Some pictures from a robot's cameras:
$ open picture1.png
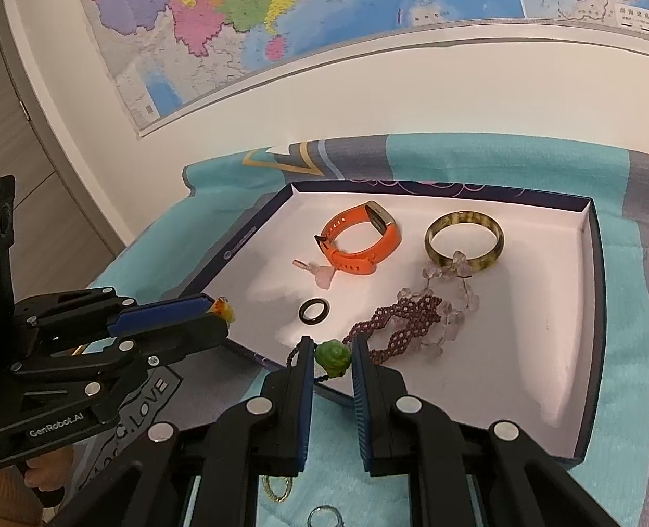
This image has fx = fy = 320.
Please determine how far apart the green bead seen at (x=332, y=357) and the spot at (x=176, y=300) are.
About 0.087 m
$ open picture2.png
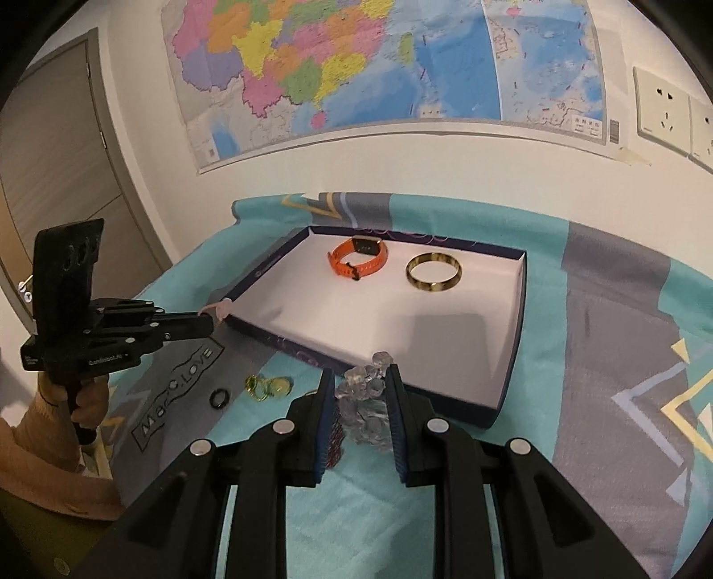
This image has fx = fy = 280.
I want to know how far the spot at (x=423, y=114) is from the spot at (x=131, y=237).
About 1.444 m
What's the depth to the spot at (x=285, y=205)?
About 0.500 m
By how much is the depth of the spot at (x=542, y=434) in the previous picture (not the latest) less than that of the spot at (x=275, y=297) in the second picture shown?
0.206 m
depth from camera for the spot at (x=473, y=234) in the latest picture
About 0.332 m
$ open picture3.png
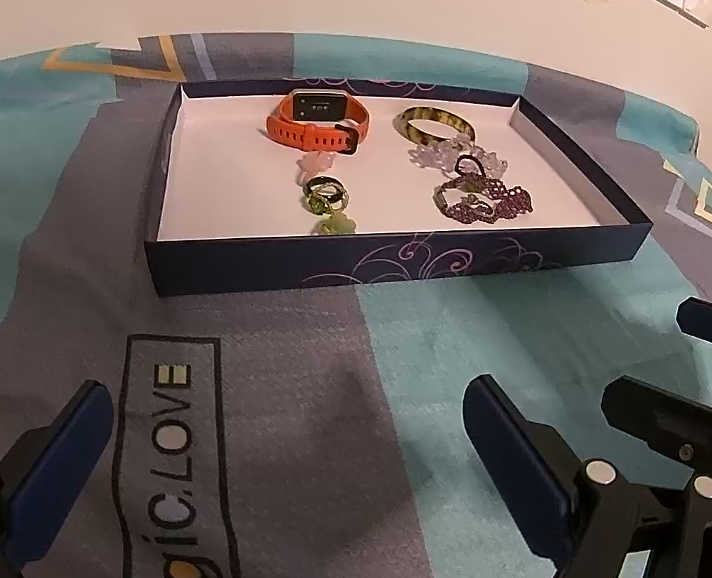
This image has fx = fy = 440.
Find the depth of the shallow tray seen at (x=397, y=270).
About 0.204 m
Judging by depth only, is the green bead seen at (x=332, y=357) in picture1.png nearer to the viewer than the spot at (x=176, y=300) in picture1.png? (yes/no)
Yes
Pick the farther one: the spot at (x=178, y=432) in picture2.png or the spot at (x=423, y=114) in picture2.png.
The spot at (x=423, y=114) in picture2.png
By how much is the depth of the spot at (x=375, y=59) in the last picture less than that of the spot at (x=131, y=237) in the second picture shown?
0.636 m
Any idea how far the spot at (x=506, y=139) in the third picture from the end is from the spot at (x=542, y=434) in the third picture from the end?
About 0.251 m
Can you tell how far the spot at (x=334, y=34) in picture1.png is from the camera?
About 0.273 m
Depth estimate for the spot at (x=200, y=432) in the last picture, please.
About 0.143 m
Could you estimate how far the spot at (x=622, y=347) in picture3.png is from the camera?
About 0.204 m
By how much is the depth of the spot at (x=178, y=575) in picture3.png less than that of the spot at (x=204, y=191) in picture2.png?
0.585 m
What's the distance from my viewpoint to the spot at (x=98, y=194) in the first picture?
About 1.135 m
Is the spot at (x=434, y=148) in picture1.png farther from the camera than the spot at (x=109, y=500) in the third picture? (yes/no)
Yes
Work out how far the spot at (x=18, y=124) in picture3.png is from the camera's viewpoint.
About 0.276 m
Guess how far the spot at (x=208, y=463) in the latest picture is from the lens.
About 0.136 m
